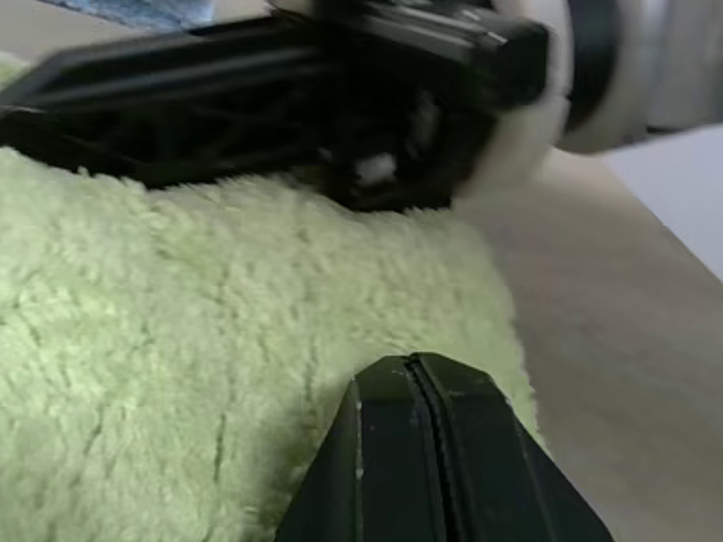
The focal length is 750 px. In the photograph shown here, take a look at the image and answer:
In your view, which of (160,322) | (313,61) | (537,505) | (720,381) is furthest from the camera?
(720,381)

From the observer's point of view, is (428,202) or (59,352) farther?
(428,202)

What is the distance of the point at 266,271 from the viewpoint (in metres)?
0.110

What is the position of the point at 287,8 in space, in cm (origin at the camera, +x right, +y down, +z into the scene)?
(-1.4, -4.8, 13.7)

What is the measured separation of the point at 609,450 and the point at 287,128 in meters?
0.089

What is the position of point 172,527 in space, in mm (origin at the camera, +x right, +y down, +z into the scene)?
(-19, 26, 72)

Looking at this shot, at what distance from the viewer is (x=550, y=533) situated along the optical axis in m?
0.062

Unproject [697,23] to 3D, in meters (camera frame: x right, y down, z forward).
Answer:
(0.071, -0.052, 0.162)

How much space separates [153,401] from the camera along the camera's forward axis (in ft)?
0.266

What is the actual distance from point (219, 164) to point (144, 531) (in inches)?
2.82

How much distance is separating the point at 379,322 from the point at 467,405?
36mm

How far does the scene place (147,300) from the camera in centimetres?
9.3

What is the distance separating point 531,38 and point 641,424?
0.302ft

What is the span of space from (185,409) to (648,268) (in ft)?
0.654

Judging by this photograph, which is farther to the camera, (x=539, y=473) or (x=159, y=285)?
(x=159, y=285)

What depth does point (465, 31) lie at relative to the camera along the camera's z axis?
0.110 meters

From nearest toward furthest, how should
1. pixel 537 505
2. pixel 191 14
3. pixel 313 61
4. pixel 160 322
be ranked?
pixel 537 505, pixel 160 322, pixel 313 61, pixel 191 14

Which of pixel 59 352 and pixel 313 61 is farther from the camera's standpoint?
pixel 313 61

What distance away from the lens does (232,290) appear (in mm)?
103

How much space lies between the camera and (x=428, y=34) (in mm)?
114

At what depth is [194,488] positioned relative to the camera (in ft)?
0.249

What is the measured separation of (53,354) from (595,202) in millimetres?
246

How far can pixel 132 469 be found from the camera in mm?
74
